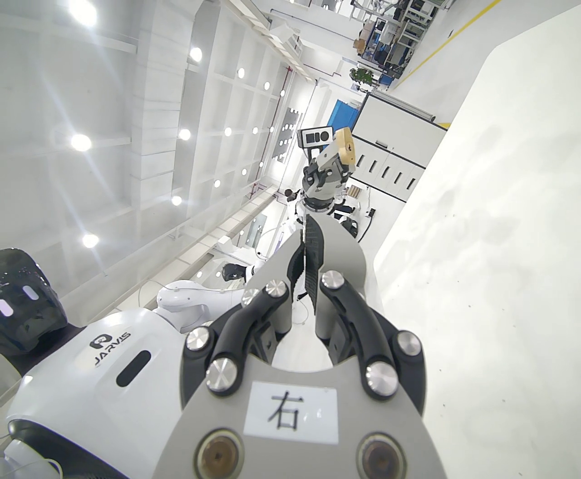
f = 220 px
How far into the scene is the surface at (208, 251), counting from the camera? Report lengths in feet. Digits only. 17.7
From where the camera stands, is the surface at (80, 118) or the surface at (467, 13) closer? surface at (80, 118)
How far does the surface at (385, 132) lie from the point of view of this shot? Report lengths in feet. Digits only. 6.9
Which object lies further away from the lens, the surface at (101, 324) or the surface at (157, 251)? surface at (157, 251)
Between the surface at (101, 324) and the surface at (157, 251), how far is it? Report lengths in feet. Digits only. 15.2
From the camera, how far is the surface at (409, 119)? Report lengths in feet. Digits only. 6.6
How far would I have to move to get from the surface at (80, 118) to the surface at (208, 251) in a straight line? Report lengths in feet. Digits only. 12.0
